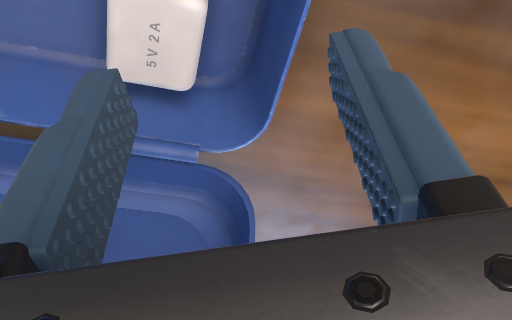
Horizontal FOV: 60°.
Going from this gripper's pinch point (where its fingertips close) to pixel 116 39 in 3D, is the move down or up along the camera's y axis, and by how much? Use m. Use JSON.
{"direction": "up", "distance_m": 0.024}

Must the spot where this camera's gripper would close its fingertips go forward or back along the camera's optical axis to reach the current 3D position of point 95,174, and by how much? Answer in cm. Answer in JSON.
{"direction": "back", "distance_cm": 2.9}

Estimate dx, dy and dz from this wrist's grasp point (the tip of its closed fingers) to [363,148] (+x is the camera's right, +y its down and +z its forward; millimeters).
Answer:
(28, 19, -35)

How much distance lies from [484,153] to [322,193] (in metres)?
0.096

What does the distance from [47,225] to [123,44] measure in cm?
11.3

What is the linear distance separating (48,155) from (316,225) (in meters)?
0.229

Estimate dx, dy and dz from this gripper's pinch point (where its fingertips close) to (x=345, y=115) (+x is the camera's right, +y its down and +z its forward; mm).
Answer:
(28, 11, -19)

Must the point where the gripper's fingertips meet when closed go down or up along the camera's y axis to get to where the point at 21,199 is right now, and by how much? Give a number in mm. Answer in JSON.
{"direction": "down", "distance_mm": 28}

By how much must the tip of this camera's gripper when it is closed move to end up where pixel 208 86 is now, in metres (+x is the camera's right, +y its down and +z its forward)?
(-0.015, -0.013, 0.091)

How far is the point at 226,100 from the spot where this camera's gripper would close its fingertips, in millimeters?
86

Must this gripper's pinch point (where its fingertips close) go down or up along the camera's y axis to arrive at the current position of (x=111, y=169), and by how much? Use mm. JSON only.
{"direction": "down", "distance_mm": 24}

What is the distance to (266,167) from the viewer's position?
25.7 centimetres

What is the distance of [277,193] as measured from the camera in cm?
27.3

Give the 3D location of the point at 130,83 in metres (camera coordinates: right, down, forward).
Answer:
(-0.057, -0.035, 0.201)

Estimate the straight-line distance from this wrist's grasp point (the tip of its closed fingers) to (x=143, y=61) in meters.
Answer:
0.069

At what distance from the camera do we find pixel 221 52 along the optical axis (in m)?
0.201

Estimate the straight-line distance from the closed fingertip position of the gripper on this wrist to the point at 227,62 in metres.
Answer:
0.089

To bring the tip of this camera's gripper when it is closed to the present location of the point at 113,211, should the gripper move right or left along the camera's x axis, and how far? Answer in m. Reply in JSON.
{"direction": "left", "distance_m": 0.024}

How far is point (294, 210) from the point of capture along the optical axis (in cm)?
28.5

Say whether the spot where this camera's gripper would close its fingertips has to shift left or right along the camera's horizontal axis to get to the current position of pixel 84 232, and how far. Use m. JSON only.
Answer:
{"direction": "left", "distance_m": 0.024}
